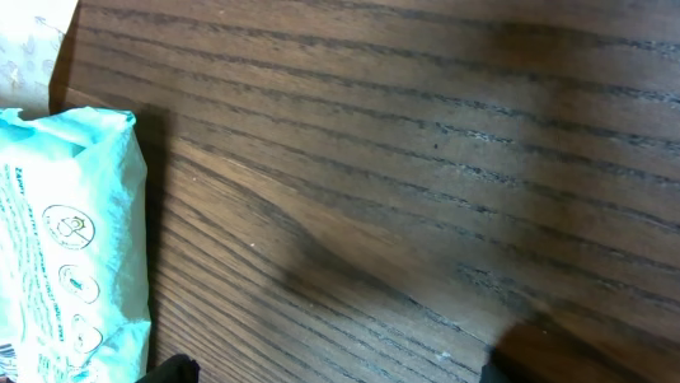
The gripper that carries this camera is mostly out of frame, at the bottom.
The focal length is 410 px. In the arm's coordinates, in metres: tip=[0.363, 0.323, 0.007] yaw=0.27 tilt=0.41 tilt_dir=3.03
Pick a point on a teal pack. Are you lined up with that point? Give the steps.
Teal pack: at (46, 176)
Spot straight below the gripper: (371, 344)
Gap right in the picture ≈ -0.076 m
Gap up in the picture ≈ 0.044 m
Picture right, in the arm's axes = (cos(yaw), sin(yaw)) = (cos(0.27), sin(0.27)) = (0.964, 0.267)
Picture up, in the arm's axes = (-sin(yaw), cos(yaw)) = (-0.267, 0.964)
Move = gap right * picture right + gap up * picture up = -0.076 * (0.964, 0.267) + 0.044 * (-0.267, 0.964) = (-0.085, 0.022) m
New position = tip + move = (0.363, 0.323) + (-0.085, 0.022) = (0.278, 0.345) m
Length of the move = sqrt((-0.085)^2 + 0.022^2) = 0.088 m
Lined up (within 0.02 m)? 0.088 >= 0.02, so no
